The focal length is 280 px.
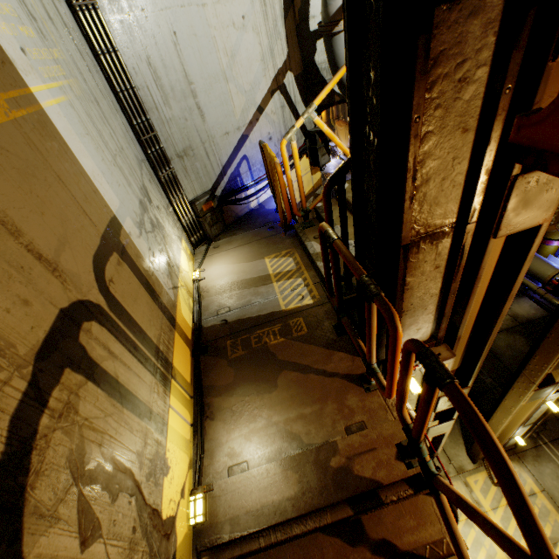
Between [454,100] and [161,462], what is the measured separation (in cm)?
302

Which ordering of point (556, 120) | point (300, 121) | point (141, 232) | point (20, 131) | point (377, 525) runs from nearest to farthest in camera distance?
1. point (556, 120)
2. point (20, 131)
3. point (377, 525)
4. point (141, 232)
5. point (300, 121)

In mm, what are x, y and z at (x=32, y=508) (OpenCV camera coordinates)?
(-1012, 940, 1146)

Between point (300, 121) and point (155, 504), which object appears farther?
point (300, 121)

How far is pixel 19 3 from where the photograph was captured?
224cm

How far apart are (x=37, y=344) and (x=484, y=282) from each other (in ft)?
11.1

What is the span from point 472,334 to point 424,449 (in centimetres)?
174

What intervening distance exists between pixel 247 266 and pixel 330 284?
183 centimetres

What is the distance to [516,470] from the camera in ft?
21.6

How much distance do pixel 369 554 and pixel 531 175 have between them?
2.85m

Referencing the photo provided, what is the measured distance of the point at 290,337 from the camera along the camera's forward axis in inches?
133

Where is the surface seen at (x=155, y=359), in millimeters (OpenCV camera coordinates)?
(-1135, 729, 2549)

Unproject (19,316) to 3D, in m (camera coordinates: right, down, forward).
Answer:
(-1.27, 0.18, 1.36)

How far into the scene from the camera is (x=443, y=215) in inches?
74.4

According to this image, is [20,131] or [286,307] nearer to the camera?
[20,131]

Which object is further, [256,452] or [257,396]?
[257,396]

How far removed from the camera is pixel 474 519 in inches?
57.8

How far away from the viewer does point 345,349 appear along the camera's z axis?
10.2 ft

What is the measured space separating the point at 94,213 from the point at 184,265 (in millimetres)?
2178

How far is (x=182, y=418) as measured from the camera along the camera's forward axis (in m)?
2.70

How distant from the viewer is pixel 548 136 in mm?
988

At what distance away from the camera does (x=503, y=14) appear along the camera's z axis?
1255 mm

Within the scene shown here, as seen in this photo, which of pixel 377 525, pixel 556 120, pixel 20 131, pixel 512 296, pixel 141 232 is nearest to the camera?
pixel 556 120
